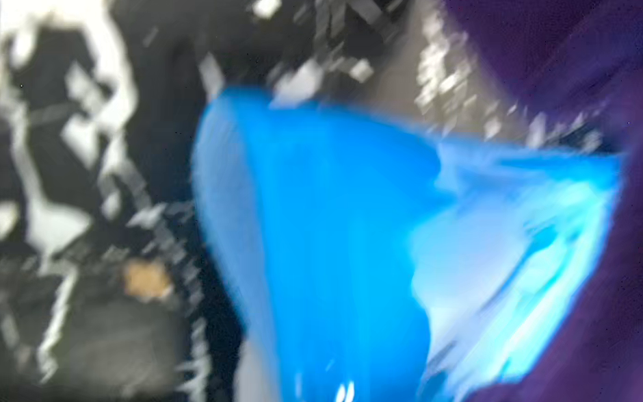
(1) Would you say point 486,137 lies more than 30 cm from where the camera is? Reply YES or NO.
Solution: NO
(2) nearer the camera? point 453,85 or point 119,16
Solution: Point 119,16
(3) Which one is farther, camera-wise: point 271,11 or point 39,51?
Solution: Point 271,11
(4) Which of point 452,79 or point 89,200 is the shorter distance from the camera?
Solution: Point 89,200
